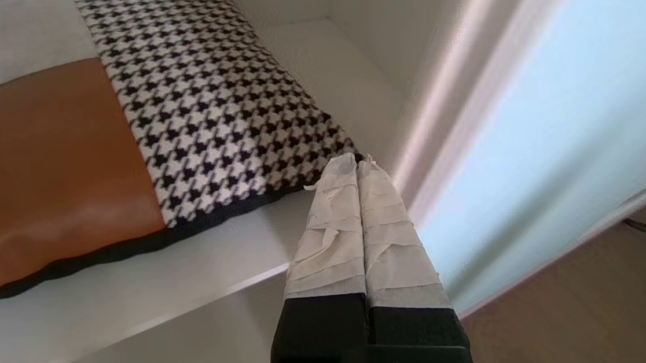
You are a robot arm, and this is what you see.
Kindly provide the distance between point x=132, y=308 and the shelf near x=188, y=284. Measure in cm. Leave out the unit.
6.0
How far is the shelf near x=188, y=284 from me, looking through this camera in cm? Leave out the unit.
41.7
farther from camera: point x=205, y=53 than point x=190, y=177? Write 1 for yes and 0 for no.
1
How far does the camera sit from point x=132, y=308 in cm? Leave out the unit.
38.9
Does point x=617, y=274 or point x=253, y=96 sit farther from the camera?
point x=617, y=274
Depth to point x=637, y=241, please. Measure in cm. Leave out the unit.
140.2
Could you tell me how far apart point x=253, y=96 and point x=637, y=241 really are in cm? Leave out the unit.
161.0
